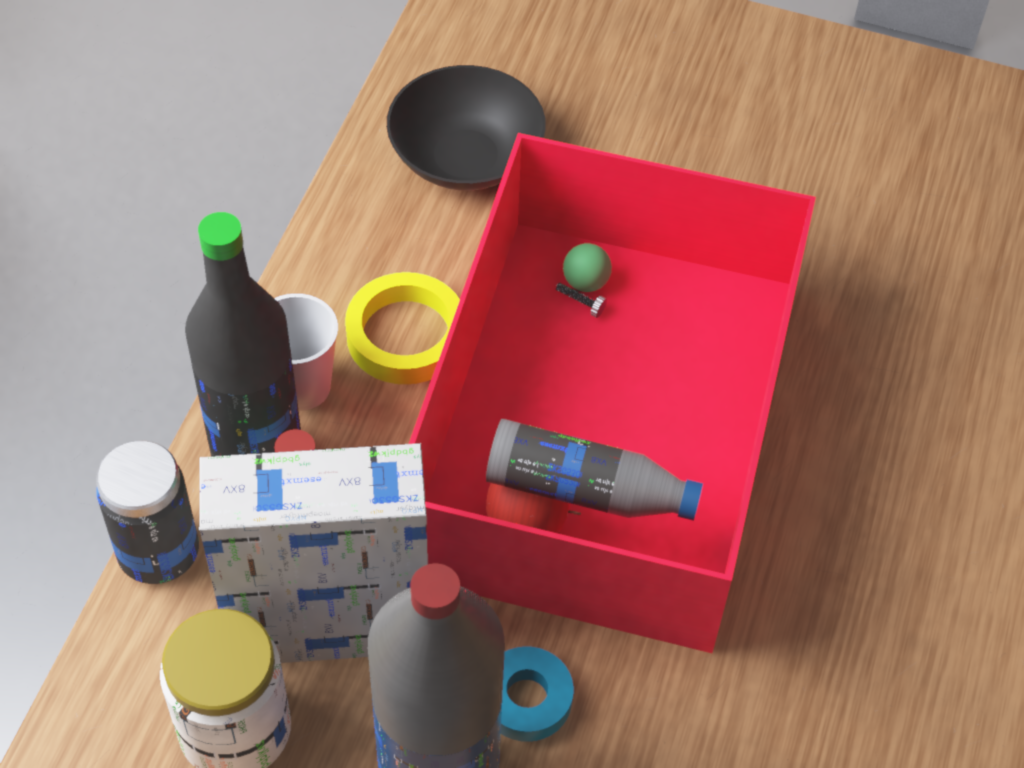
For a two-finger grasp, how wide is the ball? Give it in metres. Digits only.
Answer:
0.04
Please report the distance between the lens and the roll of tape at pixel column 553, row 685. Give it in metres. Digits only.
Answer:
1.38
